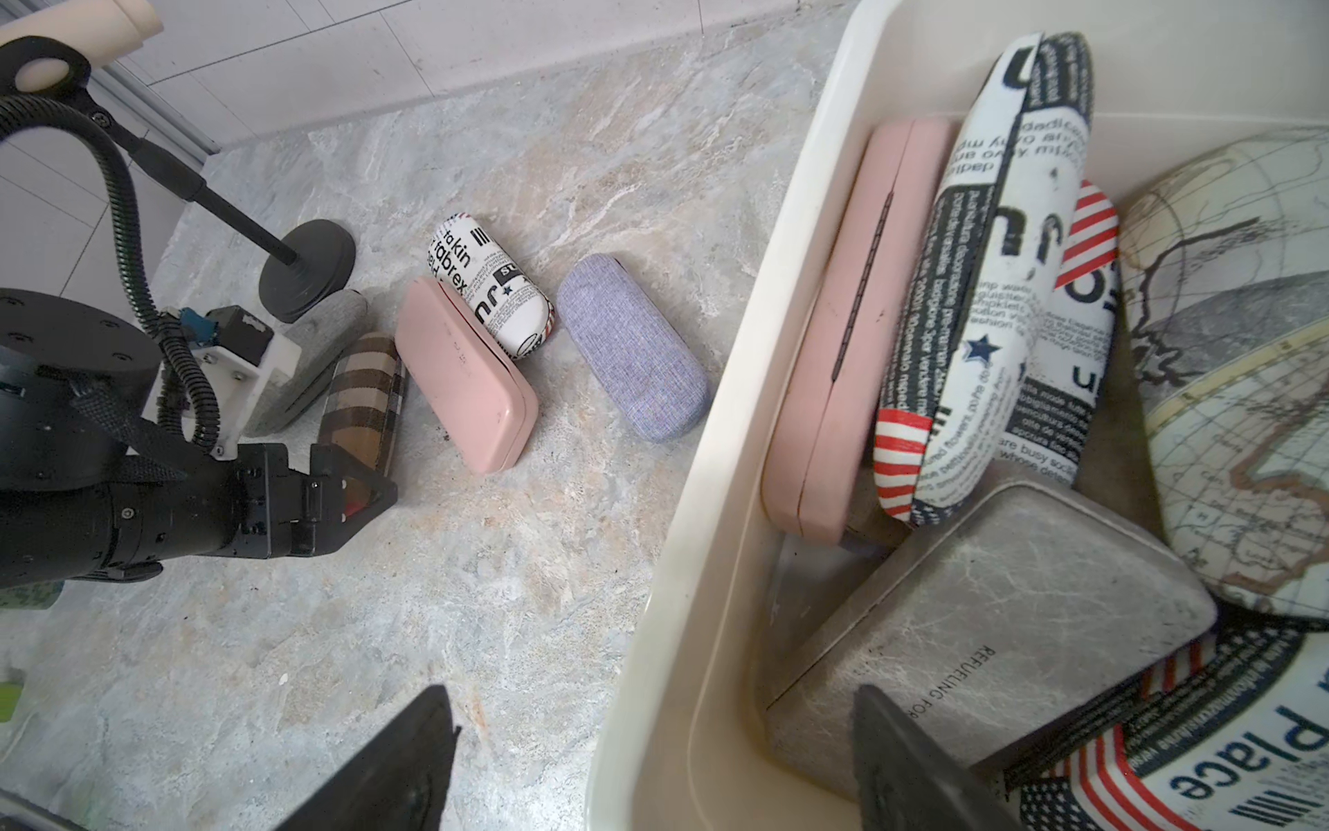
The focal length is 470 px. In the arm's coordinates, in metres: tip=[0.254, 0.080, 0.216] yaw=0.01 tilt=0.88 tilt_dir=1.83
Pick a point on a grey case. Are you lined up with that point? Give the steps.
Grey case: pixel (648, 370)
Going straight down, the gripper lands at: (685, 690)
Gap right in the picture ~ -0.048 m
Gap up in the picture ~ 0.172 m
Picture right, in the arm's axes = (cos(yaw), sin(yaw)) = (cos(0.01), sin(0.01)) = (1.000, 0.010)
Picture up, in the arm's axes = (-sin(yaw), cos(yaw)) = (-0.010, 1.000)
Move = gap right * picture right + gap up * picture up = -0.048 * (1.000, 0.010) + 0.172 * (-0.010, 1.000) = (-0.050, 0.172) m
Goal = tip + move = (0.254, 0.080) + (-0.050, 0.172) = (0.204, 0.252) m
Length of the move = sqrt((-0.050)**2 + 0.172**2) = 0.179 m
Lined up (within 0.02 m)? 0.179 >= 0.02, so no
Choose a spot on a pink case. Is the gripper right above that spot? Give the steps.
Pink case: pixel (473, 385)
Going straight down, the gripper lands at: (685, 690)
Gap right in the picture ~ -0.179 m
Gap up in the picture ~ 0.175 m
Picture right, in the arm's axes = (cos(yaw), sin(yaw)) = (cos(0.01), sin(0.01)) = (1.000, 0.010)
Picture up, in the arm's axes = (-sin(yaw), cos(yaw)) = (-0.010, 1.000)
Move = gap right * picture right + gap up * picture up = -0.179 * (1.000, 0.010) + 0.175 * (-0.010, 1.000) = (-0.181, 0.173) m
Goal = tip + move = (0.254, 0.080) + (-0.181, 0.173) = (0.073, 0.253) m
Length of the move = sqrt((-0.181)**2 + 0.173**2) = 0.250 m
Lined up (within 0.02 m)? 0.250 >= 0.02, so no
